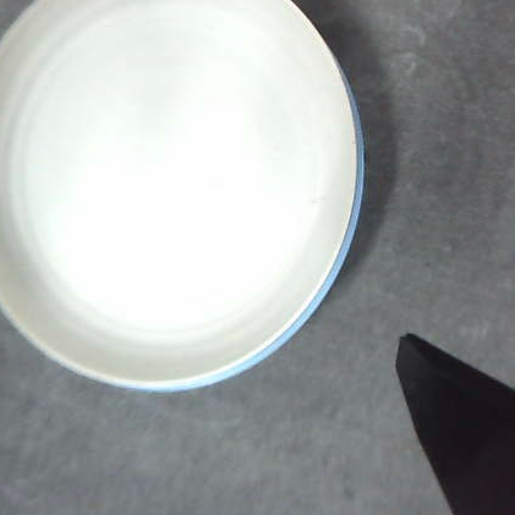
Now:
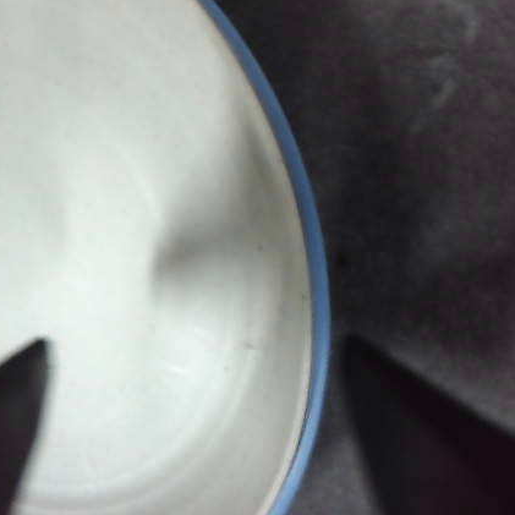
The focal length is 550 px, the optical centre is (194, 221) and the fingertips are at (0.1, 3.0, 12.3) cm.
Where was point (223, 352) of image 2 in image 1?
[298, 209]
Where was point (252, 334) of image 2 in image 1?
[316, 194]
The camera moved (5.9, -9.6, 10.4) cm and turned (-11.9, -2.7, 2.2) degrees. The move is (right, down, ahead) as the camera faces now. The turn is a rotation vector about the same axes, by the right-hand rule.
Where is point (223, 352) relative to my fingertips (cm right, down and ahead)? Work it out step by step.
Match in image 1: (298, 209)
Lens distortion: small
Without the rotation = (298, 209) rotated by (11.9, 2.7, -2.2) degrees = (326, 87)
Parallax in y = 87 - 352 = -265 px
Pixels from centre = 87 - 221 = -134 px
Depth = (focal length * move down - pixels from centre * move ahead) / parallax = (550 * (-9.6) - (-134) * 10.4) / (-265) = (-5280 - (-1393.6)) / (-265) = -3886.4 / (-265) = 14.7 cm
Right of the camera = (x - centre x) * depth / focal length = (223 - 194) * 14.7 / 550 = 0.8 cm
Down from the camera = (y - centre y) * depth / focal length = (352 - 221) * 14.7 / 550 = 3.5 cm
From the fingertips = (right, down, depth) - fingertips = (0.8, 3.5, 14.7) - (0.1, 3.0, 12.3) = (0.7, 0.5, 2.4) cm
Between the fingers? no
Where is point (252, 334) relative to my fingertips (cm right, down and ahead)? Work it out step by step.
Match in image 1: (316, 194)
Lens distortion: small
Without the rotation = (316, 194) rotated by (11.9, 2.7, -2.2) degrees = (345, 70)
Parallax in y = 70 - 334 = -264 px
Pixels from centre = 70 - 221 = -151 px
Depth = (focal length * move down - pixels from centre * move ahead) / parallax = (550 * (-9.6) - (-151) * 10.4) / (-264) = (-5280 - (-1570.4)) / (-264) = -3709.6 / (-264) = 14.1 cm
Right of the camera = (x - centre x) * depth / focal length = (252 - 194) * 14.1 / 550 = 1.5 cm
Down from the camera = (y - centre y) * depth / focal length = (334 - 221) * 14.1 / 550 = 2.9 cm
From the fingertips = (right, down, depth) - fingertips = (1.5, 2.9, 14.1) - (0.1, 3.0, 12.3) = (1.4, -0.1, 1.8) cm
Between the fingers? no
